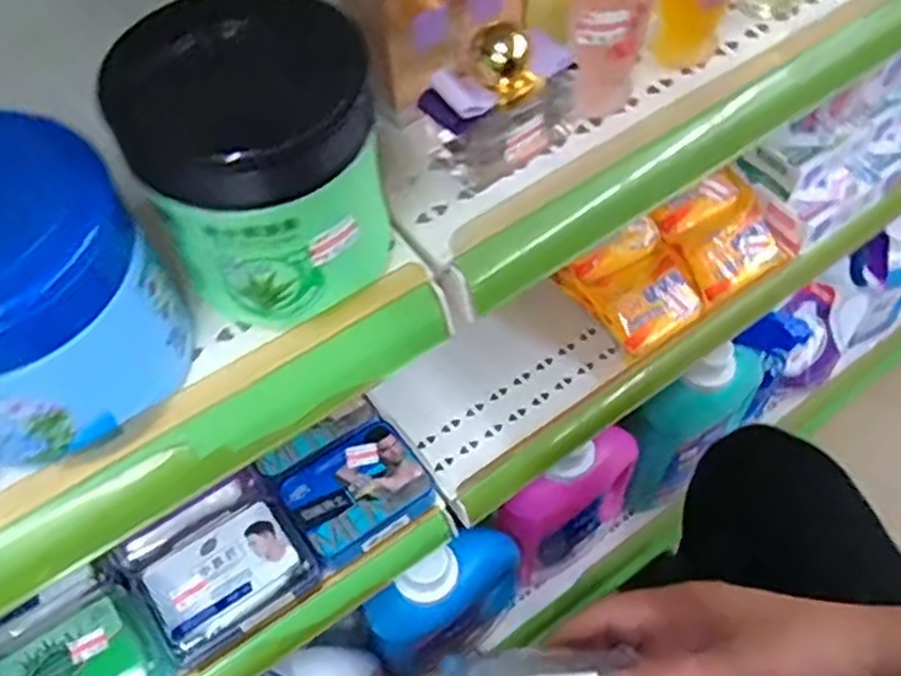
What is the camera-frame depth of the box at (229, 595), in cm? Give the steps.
Edge pixels: (167, 646), (305, 547)
Physical span parallel to the image plane ≈ 12.1 cm
Span in the image = sqrt((305 - 167)^2 + (646 - 547)^2) = 170 px
Focal length ≈ 760 px
Depth = focal length * physical span / span in the image = 760 * 12.1 / 170 = 54.1 cm
